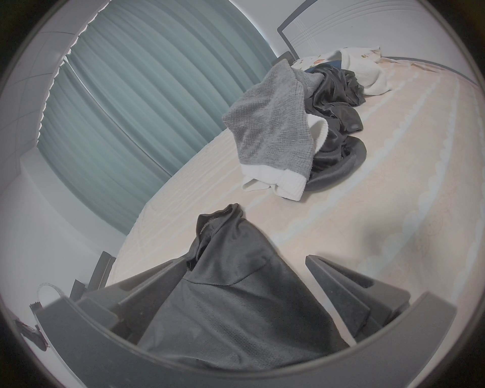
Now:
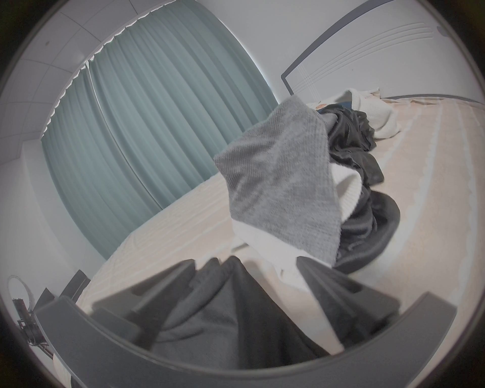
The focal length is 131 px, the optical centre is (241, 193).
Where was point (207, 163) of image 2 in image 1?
[209, 126]
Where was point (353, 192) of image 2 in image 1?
[323, 133]
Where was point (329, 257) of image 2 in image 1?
[304, 171]
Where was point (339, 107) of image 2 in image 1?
[328, 67]
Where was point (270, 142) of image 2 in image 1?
[266, 100]
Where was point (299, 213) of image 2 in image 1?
[287, 148]
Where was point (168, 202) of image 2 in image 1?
[176, 168]
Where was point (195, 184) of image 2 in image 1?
[199, 147]
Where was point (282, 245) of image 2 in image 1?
[276, 171]
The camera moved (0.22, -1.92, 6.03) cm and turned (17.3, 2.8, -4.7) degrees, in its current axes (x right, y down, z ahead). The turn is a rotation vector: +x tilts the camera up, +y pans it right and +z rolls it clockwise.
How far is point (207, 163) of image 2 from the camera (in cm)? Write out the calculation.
In image 1: (209, 126)
Lens distortion: too large to triangulate
Depth by eye ≈ 130.1 cm
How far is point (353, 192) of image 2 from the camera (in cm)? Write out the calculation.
In image 1: (323, 133)
Lens distortion: too large to triangulate
Depth by eye ≈ 8.1 cm
